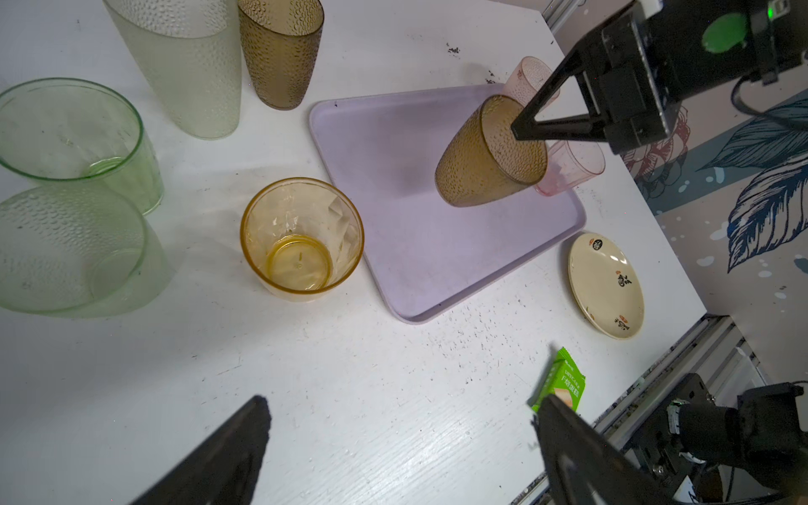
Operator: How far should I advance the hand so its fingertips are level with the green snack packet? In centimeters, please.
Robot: 17.1
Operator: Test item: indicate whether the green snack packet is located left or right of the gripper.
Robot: right
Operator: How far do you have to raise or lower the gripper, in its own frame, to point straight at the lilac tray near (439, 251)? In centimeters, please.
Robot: 7.3 down
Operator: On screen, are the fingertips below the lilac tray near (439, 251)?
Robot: yes
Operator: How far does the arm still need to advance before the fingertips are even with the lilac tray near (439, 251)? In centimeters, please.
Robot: 24.5
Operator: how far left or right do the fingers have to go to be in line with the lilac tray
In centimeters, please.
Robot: 4.8 to the right
